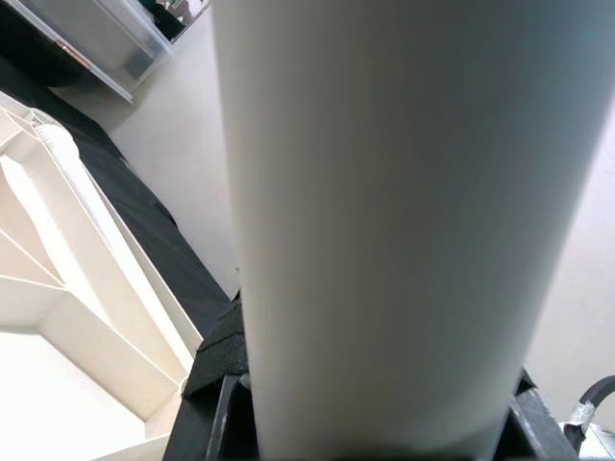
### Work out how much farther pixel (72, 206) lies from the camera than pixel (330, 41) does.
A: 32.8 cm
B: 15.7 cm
A

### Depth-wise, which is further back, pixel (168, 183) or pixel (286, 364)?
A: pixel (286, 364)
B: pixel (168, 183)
B

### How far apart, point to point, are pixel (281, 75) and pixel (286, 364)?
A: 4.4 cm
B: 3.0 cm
A

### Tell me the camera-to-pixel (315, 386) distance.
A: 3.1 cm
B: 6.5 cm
B

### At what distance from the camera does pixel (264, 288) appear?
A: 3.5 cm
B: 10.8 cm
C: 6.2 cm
C

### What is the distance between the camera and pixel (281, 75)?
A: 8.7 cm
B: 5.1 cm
B

